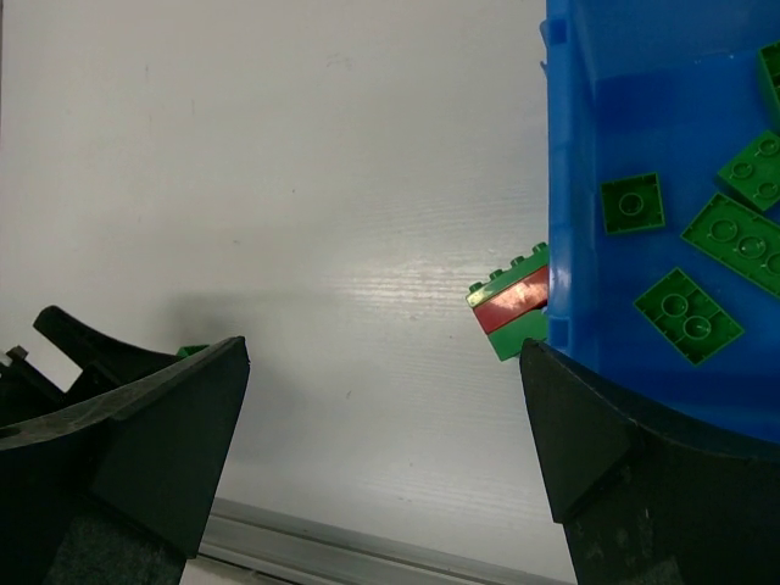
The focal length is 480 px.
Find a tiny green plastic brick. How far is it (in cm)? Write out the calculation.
Pixel: (695, 323)
Edges: (667, 339), (708, 296)
Span in the image = √((708 - 667)² + (339 - 296)²) = 59 px
Physical span ≈ 3.2 cm
Depth = focal length · physical span / span in the image = 480 · 3.2 / 59 = 26.0 cm
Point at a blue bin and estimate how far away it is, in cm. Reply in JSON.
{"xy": [653, 92], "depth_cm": 28.9}
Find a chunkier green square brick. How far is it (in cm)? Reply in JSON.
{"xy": [751, 176], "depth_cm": 25.2}
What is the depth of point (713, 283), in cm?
27.3
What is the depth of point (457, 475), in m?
0.34
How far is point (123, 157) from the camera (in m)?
0.52
